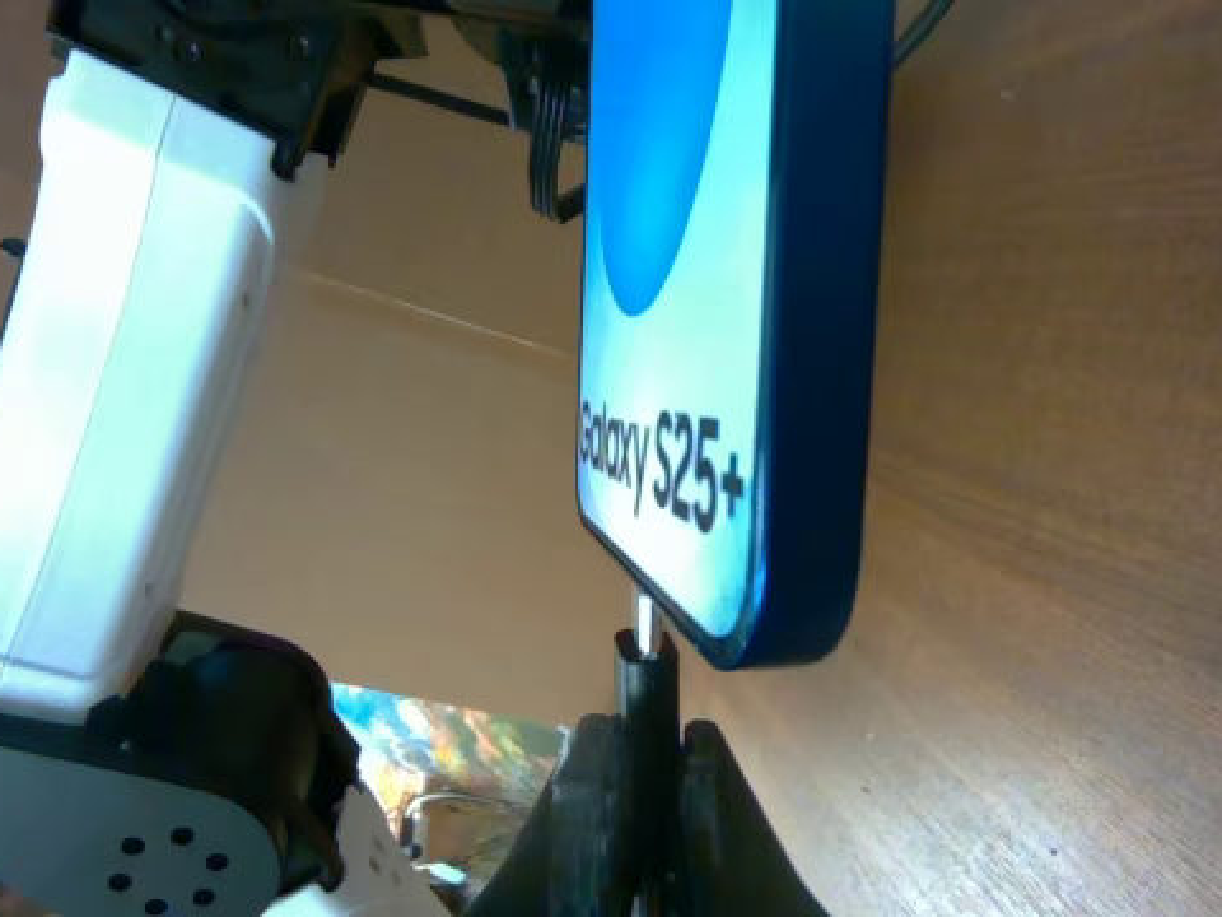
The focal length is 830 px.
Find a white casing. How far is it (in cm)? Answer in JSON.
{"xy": [169, 212], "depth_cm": 20.7}
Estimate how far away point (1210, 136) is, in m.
0.351
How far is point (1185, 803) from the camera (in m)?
0.284
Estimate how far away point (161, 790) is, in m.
0.234
